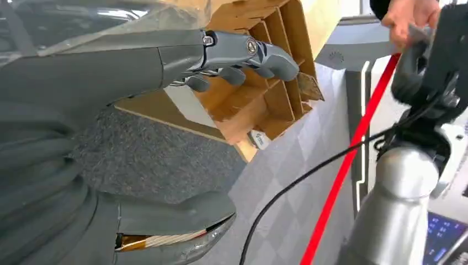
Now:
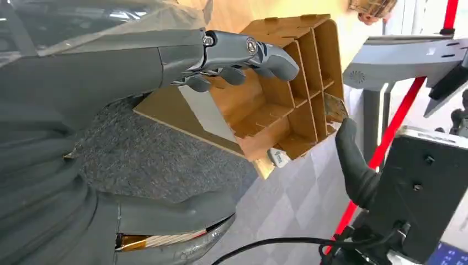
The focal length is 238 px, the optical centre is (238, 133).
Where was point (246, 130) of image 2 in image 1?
[223, 113]
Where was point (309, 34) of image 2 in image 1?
[276, 13]
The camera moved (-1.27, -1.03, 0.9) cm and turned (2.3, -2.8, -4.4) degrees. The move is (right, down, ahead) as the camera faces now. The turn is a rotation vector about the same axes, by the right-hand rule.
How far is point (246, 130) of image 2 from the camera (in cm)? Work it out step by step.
In image 1: (223, 113)
Lens distortion: small
With the camera's turn undone = (223, 113) rotated by (-2.3, 2.8, 4.4) degrees = (236, 122)
Parallax in x = 236 - 246 = -10 px
Pixels from centre = 236 - 238 = -2 px
Depth = (focal length * move right - pixels from centre * move ahead) / parallax = (238 * (-1.27) - (-2) * 0.9) / (-10) = (-302.26 - (-1.8)) / (-10) = -300.46 / (-10) = 30.0 cm
